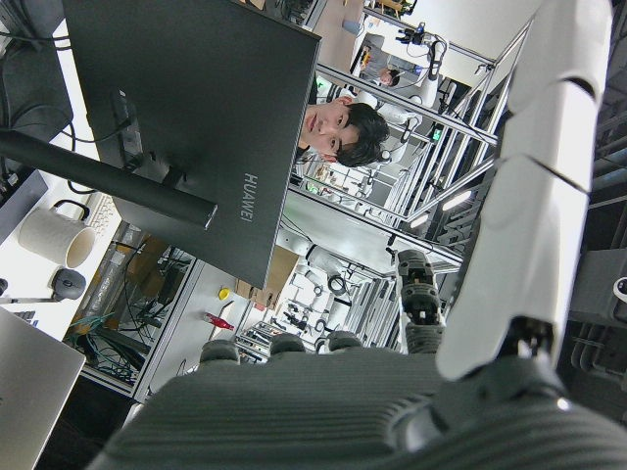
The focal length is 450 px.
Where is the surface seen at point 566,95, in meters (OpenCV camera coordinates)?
(0.047, -0.027, 0.084)

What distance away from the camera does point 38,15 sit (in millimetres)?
597

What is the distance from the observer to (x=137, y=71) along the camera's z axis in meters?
0.56

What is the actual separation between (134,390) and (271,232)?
64.37 inches

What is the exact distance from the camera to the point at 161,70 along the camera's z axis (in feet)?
1.79

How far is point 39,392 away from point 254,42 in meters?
0.64

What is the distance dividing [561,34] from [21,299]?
99.0 centimetres

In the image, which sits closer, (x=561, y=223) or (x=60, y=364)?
(x=561, y=223)

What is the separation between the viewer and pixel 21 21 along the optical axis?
22.66 inches

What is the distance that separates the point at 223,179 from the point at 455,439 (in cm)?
60.5

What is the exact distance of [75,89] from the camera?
771mm

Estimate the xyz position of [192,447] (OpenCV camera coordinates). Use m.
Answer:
(-0.022, 0.037, 0.081)

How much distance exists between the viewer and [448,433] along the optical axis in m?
0.07

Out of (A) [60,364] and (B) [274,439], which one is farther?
(A) [60,364]

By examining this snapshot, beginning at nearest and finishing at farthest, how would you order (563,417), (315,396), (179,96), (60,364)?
(563,417)
(315,396)
(179,96)
(60,364)

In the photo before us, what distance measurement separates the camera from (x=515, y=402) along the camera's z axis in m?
0.07

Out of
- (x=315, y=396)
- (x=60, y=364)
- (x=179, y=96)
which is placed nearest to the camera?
(x=315, y=396)

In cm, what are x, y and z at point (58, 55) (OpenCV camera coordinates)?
(-39.0, -27.9, 68.8)

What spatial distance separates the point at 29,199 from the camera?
74.8cm

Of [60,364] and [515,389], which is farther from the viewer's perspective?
[60,364]

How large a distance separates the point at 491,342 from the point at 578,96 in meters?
0.05

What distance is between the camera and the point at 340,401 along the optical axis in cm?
9.2

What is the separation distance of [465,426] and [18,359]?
85.2cm
